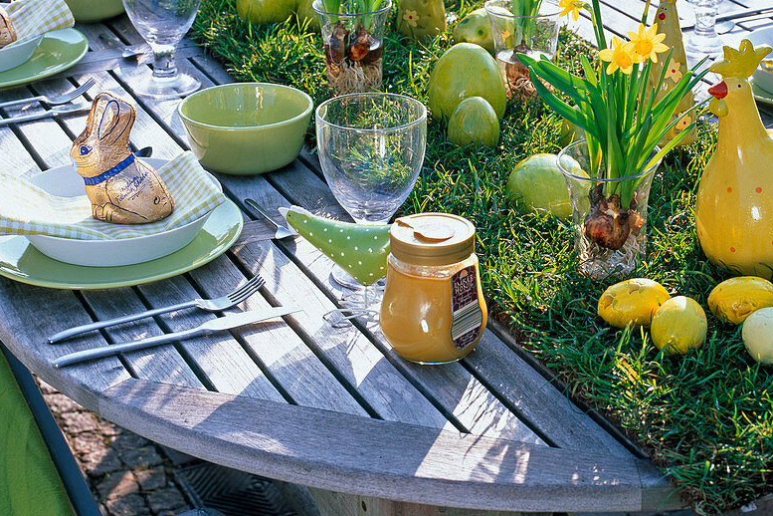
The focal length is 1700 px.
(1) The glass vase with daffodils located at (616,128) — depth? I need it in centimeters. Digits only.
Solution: 140.9
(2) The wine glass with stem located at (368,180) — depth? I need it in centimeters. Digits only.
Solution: 146.8
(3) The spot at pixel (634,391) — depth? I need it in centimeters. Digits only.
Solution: 129.9
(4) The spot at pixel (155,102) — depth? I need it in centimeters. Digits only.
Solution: 180.7
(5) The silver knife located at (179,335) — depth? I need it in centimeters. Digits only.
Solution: 139.2
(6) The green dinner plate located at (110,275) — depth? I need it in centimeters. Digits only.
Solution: 146.0
